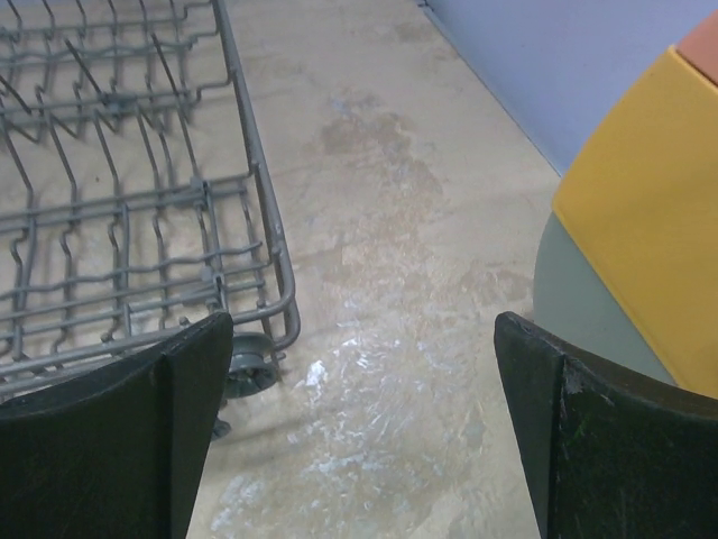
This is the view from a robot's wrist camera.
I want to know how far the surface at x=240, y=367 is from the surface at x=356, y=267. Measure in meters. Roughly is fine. 0.15
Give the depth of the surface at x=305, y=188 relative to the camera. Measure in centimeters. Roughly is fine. 34
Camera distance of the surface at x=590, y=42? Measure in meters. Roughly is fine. 0.36
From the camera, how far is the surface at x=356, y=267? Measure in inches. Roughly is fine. 12
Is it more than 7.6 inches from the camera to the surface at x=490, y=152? yes
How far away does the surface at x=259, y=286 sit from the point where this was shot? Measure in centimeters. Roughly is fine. 29
